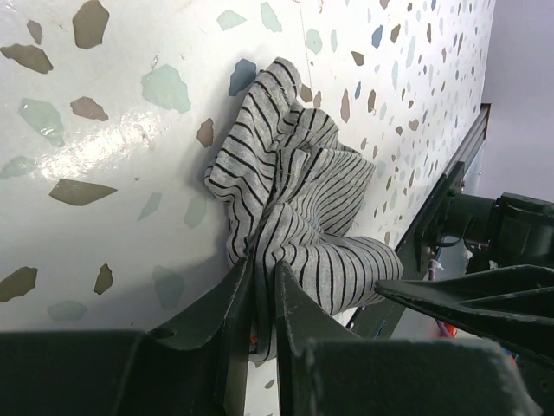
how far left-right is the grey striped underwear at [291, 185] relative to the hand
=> Right: 1.2 cm
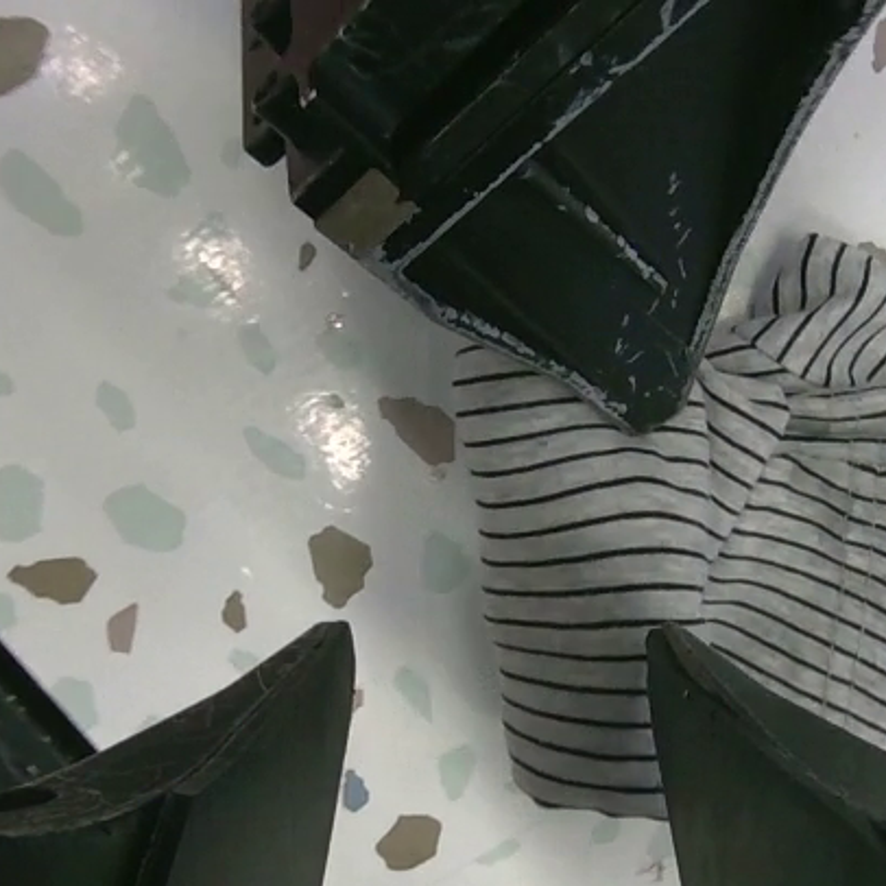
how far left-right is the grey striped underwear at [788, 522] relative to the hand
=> Right: 6.3 cm
